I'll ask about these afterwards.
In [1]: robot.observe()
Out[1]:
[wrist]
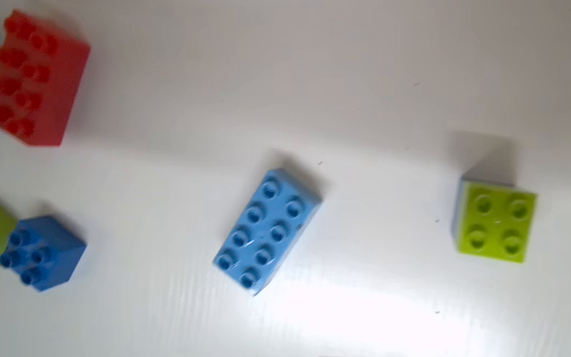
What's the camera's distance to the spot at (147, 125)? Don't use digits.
ten inches
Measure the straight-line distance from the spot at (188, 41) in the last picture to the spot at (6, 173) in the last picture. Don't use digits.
six inches
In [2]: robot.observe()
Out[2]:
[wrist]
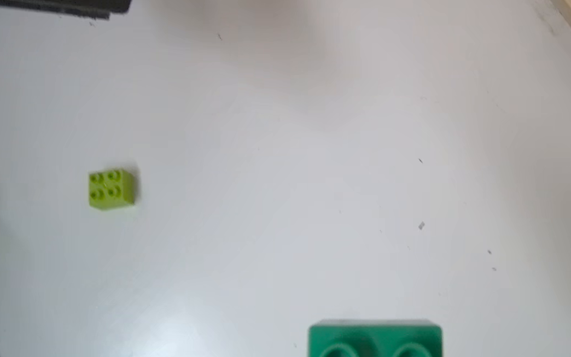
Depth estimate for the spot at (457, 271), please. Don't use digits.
fourteen inches
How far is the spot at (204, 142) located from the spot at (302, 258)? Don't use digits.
six inches
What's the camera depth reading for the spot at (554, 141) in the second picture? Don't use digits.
fifteen inches
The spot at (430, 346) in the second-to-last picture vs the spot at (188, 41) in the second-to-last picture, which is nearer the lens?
the spot at (430, 346) in the second-to-last picture
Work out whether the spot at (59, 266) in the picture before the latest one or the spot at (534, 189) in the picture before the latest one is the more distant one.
the spot at (59, 266) in the picture before the latest one
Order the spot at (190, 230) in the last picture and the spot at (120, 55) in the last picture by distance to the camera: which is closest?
the spot at (190, 230) in the last picture
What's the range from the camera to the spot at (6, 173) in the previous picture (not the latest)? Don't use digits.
eleven inches
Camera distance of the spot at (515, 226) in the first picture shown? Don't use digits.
six inches
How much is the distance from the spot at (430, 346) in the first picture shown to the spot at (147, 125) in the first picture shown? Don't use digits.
eight inches
